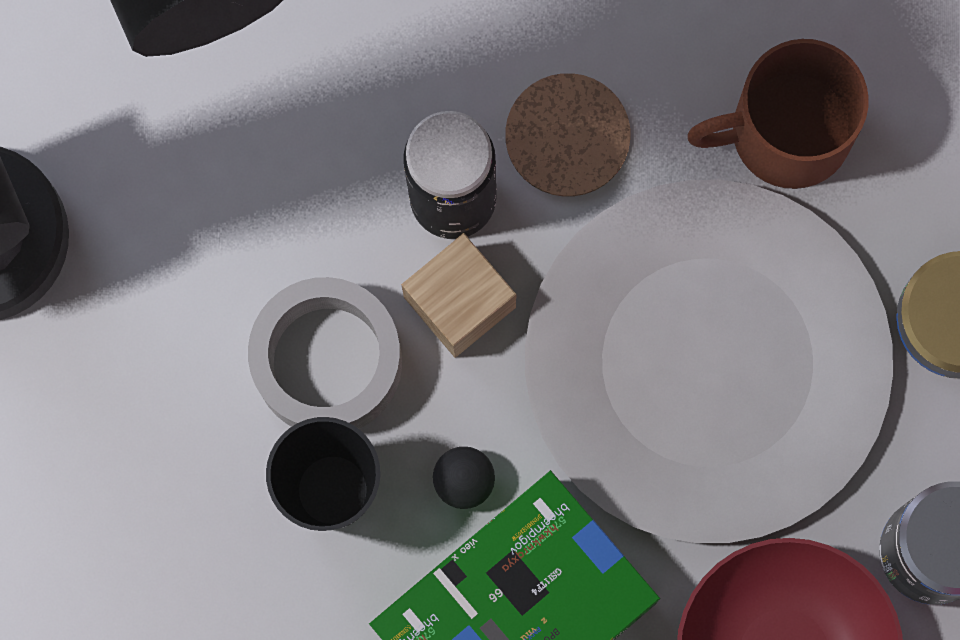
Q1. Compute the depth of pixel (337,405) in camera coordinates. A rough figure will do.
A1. Close to 194cm.

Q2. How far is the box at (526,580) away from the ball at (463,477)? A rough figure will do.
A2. I'd say 9cm.

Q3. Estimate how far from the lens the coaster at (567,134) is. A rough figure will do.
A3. I'd say 201cm.

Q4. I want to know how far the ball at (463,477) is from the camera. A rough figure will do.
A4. Approximately 194cm.

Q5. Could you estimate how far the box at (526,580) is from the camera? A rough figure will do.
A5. That's 190cm.

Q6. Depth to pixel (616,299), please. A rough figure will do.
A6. The camera is 199cm from pixel (616,299).

